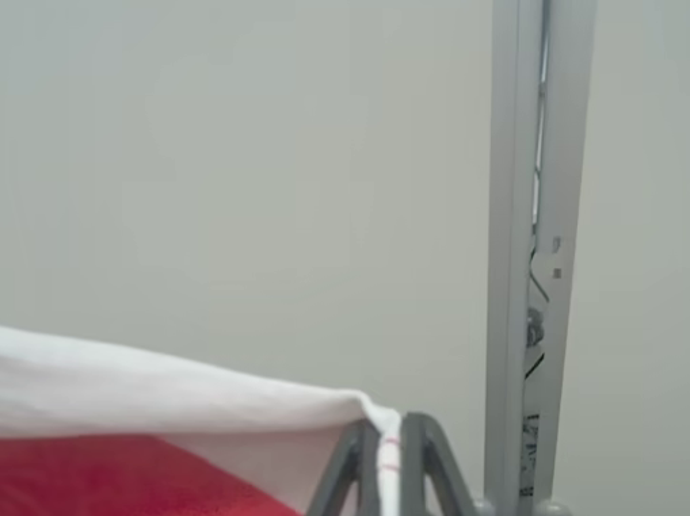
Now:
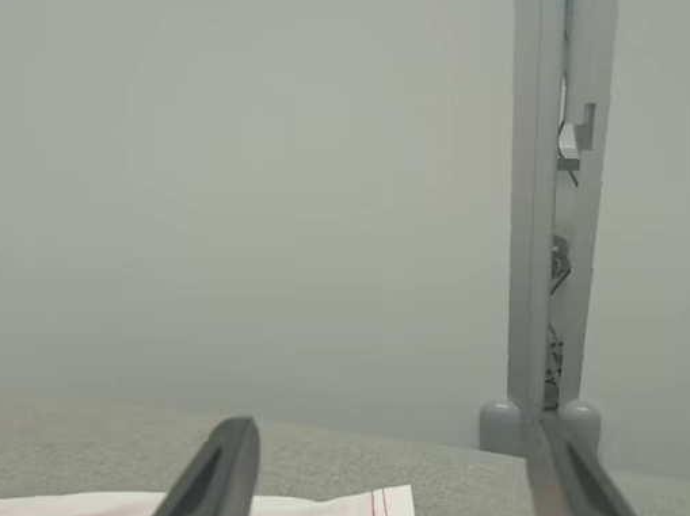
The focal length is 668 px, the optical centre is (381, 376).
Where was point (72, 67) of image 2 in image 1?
[66, 172]
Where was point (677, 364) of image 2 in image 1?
[642, 464]
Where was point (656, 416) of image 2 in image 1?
[624, 511]
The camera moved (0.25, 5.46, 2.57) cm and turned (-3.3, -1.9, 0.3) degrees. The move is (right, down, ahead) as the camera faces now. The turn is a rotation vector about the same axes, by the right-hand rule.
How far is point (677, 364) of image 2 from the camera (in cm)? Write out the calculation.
Same point in image 1: (642, 464)
Lens distortion: small
Without the rotation = (642, 464) rotated by (3.3, 1.9, -0.3) degrees = (667, 425)
Disparity in y = 425 - 364 = 61 px
Pixels from centre = 425 - 376 = 49 px
Depth = (focal length · move down - pixels from centre · move ahead) / disparity = (668 · 5.46 - 49 · 2.57) / 61 = (3647.28 - 125.93) / 61 = 3521.35 / 61 = 57.7 cm
